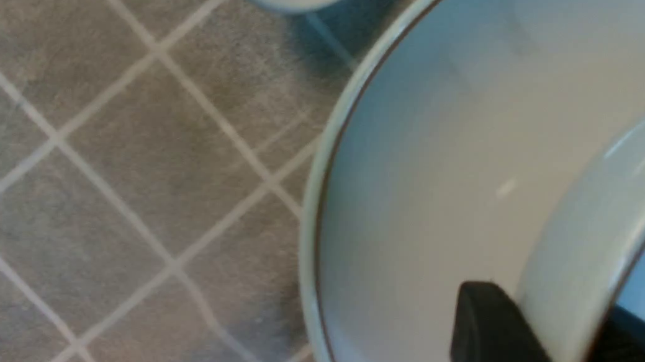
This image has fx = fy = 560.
Q: Along the viewing direction, how far away is the surface at [99, 255]?
A: roughly 16.6 centimetres
Q: How far does the camera sit from the surface at [591, 128]?
A: roughly 16.1 centimetres
Q: From where this photo was taken, how far away is the surface at [203, 135]?
A: roughly 16.2 centimetres
Q: What is the distance between the camera and the surface at [298, 185]?
A: roughly 16.4 centimetres
Q: How far is the surface at [512, 117] away from the surface at [92, 247]?
A: roughly 12.6 centimetres
Q: Depth estimate for the surface at [72, 123], please.
A: roughly 16.0 centimetres
Q: how far is the surface at [591, 128] from the surface at [298, 185] in real life
A: roughly 8.4 centimetres
Q: How far apart, point to point, are the surface at [99, 255] and the surface at [72, 123]?
A: roughly 3.9 centimetres
